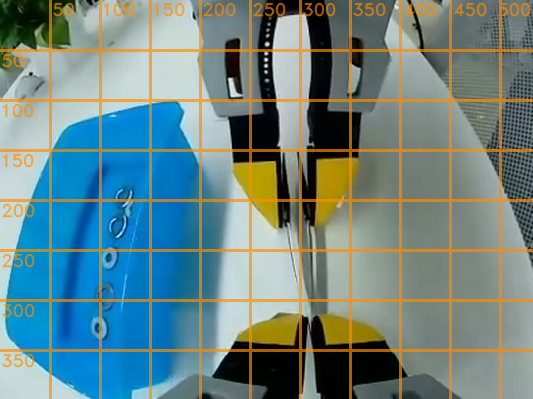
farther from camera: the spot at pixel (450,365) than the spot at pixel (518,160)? no
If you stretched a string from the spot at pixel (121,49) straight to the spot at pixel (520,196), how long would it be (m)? 0.576m
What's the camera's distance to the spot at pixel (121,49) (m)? 0.351m
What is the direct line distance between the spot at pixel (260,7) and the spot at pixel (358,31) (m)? 0.041m
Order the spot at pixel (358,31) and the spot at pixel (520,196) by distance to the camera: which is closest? the spot at pixel (358,31)
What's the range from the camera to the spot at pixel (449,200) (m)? 0.146m
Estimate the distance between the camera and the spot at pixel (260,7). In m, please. 0.085m
